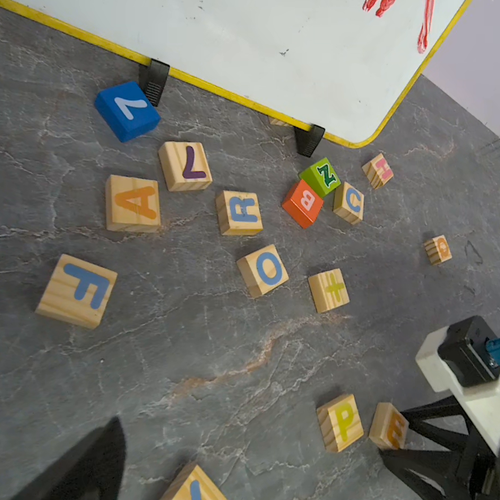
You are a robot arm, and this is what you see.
From the image, the width of the blue cube at (123, 106) is estimated at 31 millimetres.
From the viewpoint of this photo, the block at (74, 300) is 207 millimetres away.
